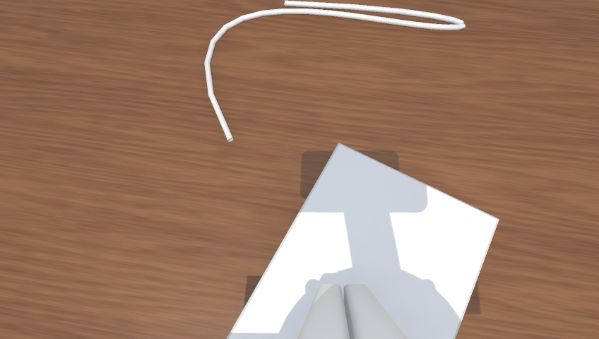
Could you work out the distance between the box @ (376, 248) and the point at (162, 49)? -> 18.6cm
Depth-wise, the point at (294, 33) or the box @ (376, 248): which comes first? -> the box @ (376, 248)
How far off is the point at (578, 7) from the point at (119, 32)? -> 29.4cm
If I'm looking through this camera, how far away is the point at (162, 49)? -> 22.6cm
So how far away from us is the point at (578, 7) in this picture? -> 22.8cm
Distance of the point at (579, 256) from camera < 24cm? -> yep
